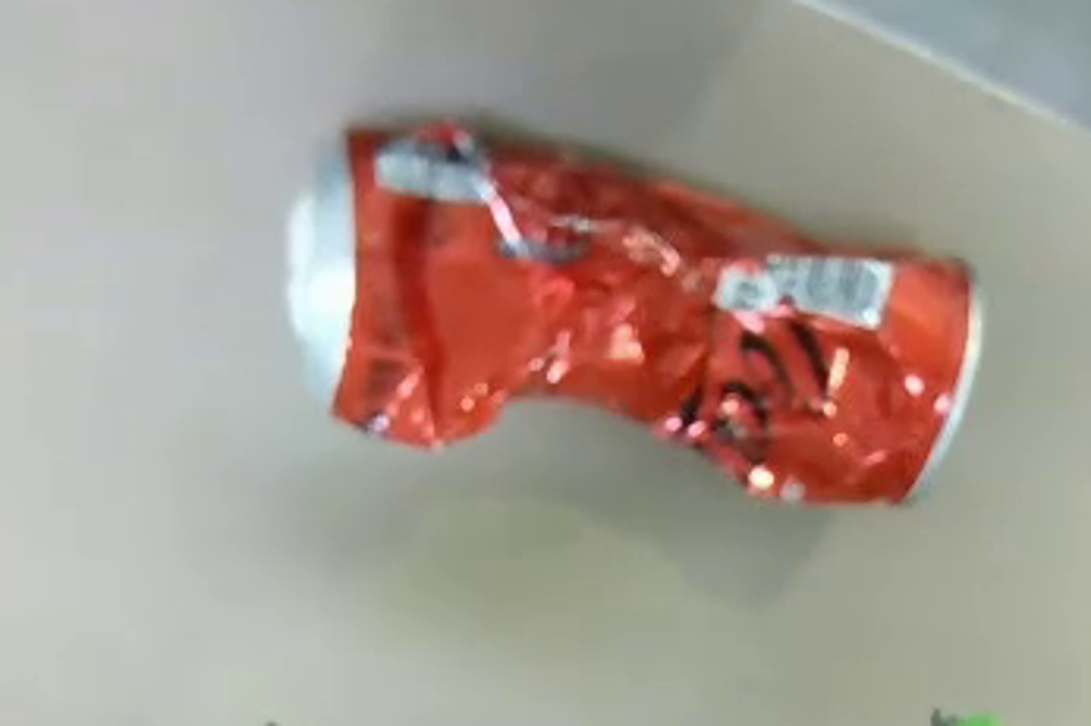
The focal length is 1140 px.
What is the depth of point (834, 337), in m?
0.198
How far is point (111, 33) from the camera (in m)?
0.219
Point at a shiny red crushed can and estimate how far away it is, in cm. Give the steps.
Pixel: (642, 315)
Opposite edges: (287, 255), (968, 391)
Size in the image = √((968 - 287)² + (391 - 255)²) = 694 px
Actual size ≈ 12.2 cm
Depth = focal length · actual size / size in the image = 1140 · 12.2 / 694 = 20.0 cm
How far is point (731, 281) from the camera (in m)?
0.199
